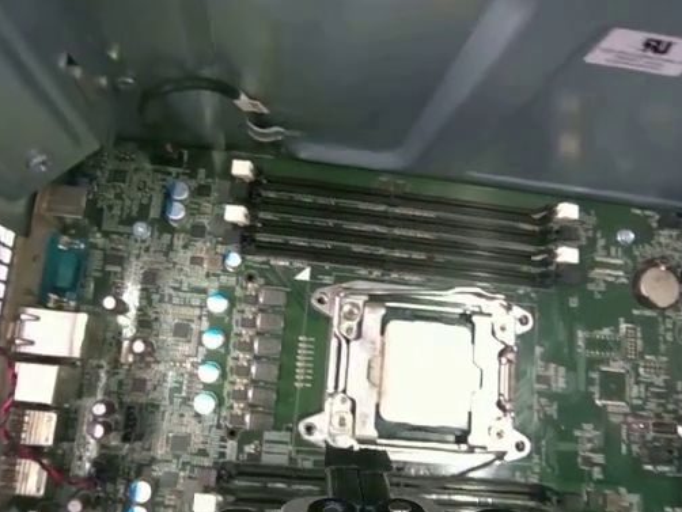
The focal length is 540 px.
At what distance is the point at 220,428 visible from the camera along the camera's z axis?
224 millimetres

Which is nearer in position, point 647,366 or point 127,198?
point 127,198

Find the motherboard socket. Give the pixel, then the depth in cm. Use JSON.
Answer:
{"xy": [345, 374], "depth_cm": 23.2}

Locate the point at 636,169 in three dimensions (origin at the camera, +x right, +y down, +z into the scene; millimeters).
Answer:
(128, -38, 238)

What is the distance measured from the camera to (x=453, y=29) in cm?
15.7

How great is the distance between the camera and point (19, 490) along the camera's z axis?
0.635 feet

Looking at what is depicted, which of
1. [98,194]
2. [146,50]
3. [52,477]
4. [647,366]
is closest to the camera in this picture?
[146,50]

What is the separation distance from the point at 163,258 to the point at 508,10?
6.53 inches

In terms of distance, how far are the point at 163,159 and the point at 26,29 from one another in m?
0.12

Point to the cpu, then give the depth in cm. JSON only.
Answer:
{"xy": [429, 368], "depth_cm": 23.5}

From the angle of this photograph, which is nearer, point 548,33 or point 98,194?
point 548,33

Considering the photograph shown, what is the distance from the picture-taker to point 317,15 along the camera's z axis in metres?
0.16

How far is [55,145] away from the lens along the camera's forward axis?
16.9cm

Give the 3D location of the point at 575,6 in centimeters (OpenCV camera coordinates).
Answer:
(6.1, -6.5, 14.2)

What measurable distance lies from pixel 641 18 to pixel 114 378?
0.730 feet

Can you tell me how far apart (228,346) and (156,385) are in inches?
1.33

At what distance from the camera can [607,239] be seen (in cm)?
26.9

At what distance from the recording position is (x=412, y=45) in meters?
0.17

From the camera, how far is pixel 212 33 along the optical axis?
16.9 centimetres
